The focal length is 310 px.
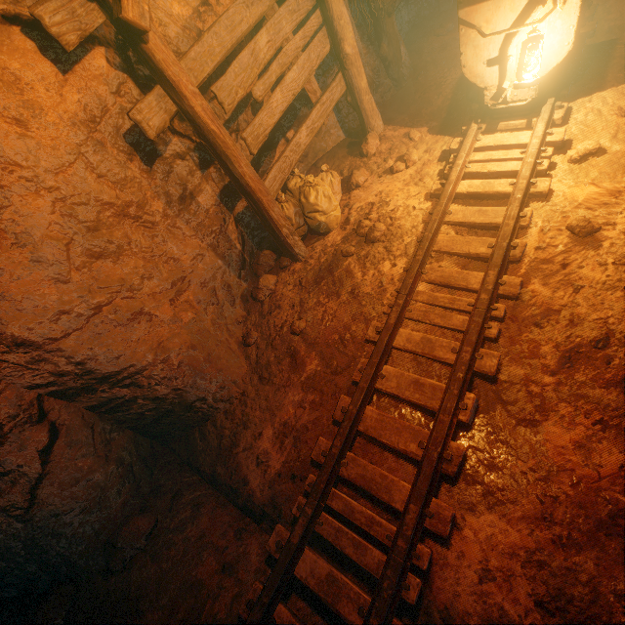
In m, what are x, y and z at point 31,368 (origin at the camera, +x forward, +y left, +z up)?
(2.48, 2.23, -0.45)

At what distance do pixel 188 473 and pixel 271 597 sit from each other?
165cm

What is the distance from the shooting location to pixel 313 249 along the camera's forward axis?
433cm

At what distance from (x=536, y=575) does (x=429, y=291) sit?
7.33 ft

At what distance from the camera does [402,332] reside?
120 inches

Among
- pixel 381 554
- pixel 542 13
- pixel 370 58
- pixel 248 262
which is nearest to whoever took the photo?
pixel 381 554

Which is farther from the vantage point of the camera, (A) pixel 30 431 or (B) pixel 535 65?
(B) pixel 535 65

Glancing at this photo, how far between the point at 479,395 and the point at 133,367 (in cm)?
315

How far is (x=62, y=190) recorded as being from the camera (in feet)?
8.21

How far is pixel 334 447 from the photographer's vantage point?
2.66 meters

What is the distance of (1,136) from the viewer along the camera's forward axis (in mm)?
2158

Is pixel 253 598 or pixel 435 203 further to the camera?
pixel 435 203

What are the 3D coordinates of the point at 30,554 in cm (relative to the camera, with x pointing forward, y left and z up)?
(267, 241, -206)

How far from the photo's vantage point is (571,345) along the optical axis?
2.45 meters

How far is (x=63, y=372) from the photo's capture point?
2645 mm

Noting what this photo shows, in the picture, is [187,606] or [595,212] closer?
[187,606]

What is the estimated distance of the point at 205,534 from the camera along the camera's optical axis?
290cm

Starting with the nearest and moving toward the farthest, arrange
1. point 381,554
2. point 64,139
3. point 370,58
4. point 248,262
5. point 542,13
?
point 381,554 < point 64,139 < point 542,13 < point 248,262 < point 370,58

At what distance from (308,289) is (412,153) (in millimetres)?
2464

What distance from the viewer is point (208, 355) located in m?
3.50

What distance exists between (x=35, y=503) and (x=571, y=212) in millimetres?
5468

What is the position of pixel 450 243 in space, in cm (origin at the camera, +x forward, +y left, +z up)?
(332, -147, 73)

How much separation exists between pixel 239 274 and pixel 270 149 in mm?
1794
